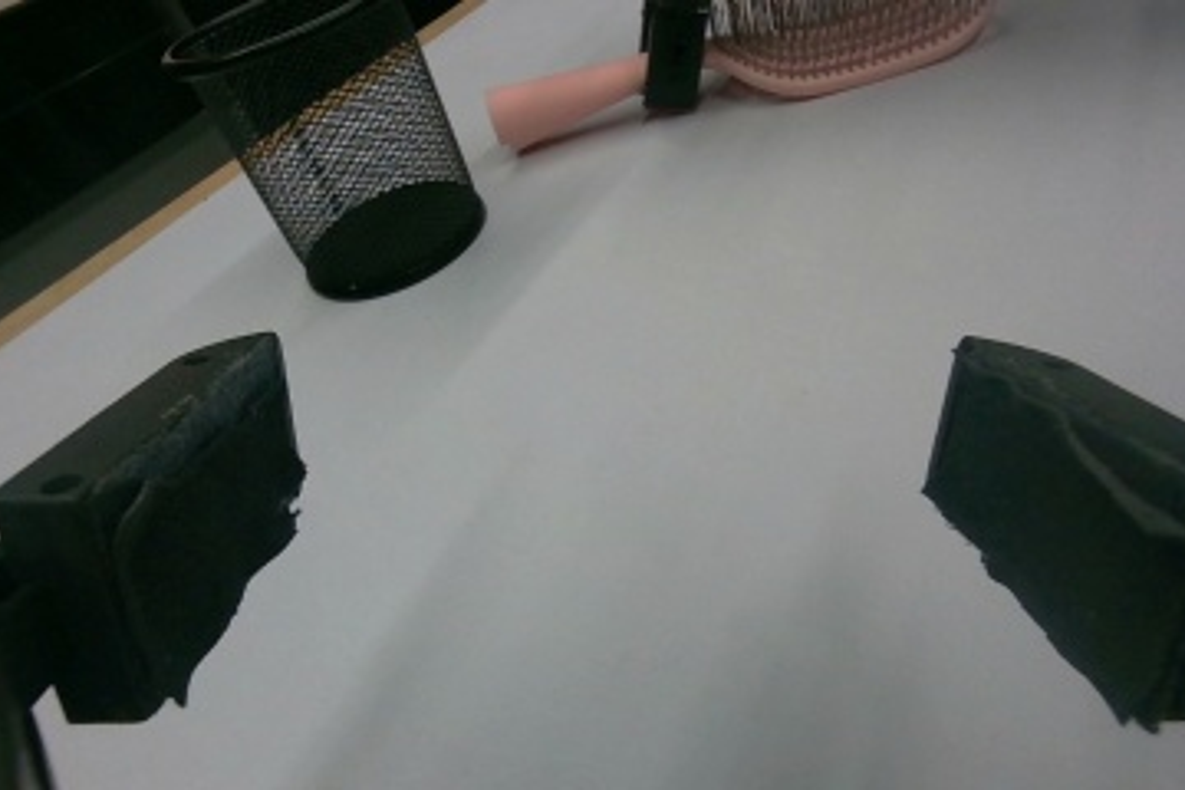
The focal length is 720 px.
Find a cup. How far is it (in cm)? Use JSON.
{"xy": [337, 139], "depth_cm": 25.3}
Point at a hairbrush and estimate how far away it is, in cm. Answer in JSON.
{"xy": [837, 37], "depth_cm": 31.1}
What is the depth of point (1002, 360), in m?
0.084
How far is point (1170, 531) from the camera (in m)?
0.062
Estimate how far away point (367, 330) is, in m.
0.270
